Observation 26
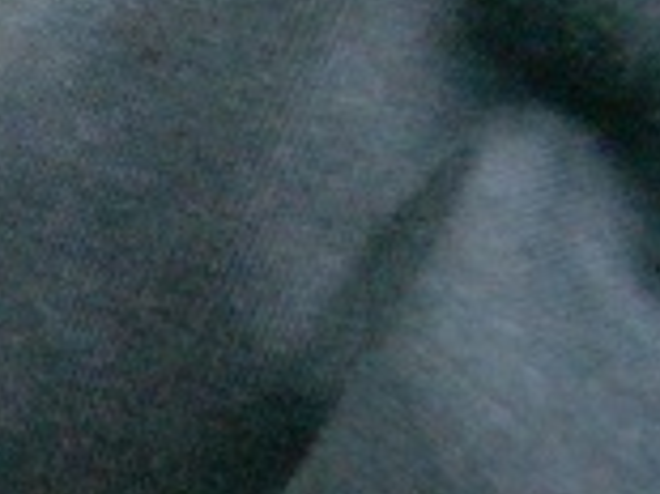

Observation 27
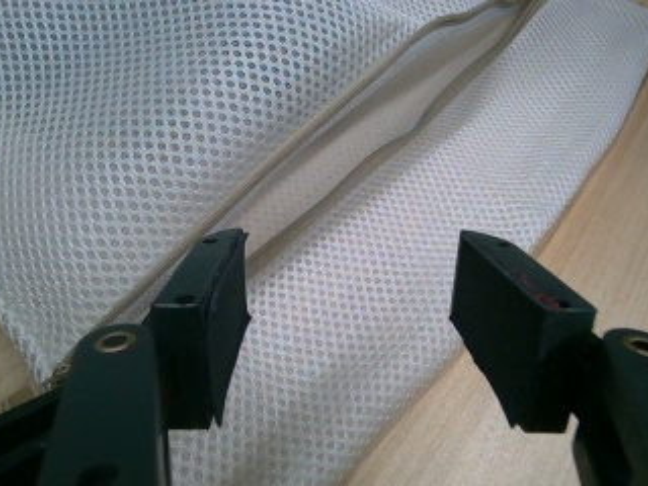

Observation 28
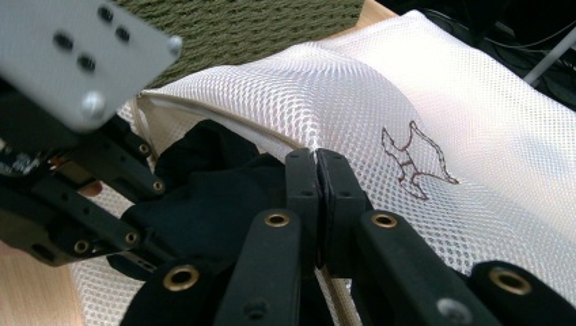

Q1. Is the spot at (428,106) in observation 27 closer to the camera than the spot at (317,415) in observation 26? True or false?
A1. False.

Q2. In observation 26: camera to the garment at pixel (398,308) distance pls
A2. 65 mm.

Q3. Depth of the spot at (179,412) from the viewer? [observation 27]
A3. 75 mm.

